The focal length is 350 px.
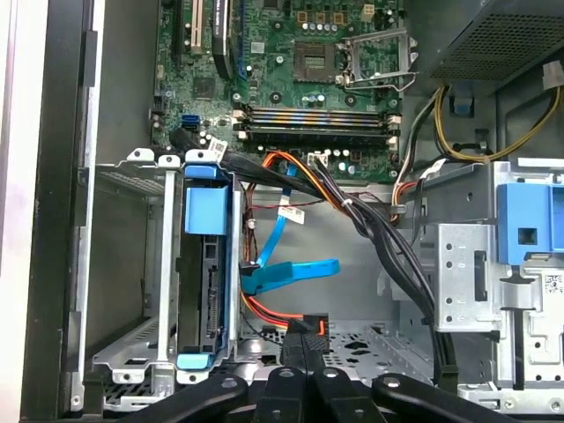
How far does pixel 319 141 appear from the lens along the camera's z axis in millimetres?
329

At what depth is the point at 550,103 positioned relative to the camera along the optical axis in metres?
0.284

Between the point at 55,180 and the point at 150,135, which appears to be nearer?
the point at 55,180

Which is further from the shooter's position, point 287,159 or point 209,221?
point 287,159

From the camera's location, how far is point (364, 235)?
0.292 meters

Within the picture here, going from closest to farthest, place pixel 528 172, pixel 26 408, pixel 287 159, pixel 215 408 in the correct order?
pixel 215 408 → pixel 26 408 → pixel 528 172 → pixel 287 159

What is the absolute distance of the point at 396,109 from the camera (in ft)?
1.139

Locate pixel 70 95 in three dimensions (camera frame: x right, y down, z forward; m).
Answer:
(-0.111, -0.063, 0.182)

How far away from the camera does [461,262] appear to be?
19.6cm

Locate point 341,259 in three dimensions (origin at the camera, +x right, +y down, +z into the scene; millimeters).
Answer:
(63, 45, 357)

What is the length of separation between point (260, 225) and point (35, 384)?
0.220 meters

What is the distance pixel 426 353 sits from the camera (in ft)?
0.923

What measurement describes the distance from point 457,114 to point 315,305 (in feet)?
0.811

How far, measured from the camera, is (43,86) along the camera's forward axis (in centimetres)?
18.2

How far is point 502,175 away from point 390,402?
157 millimetres

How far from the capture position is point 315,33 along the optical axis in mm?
352

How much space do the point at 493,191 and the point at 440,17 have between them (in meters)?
0.170
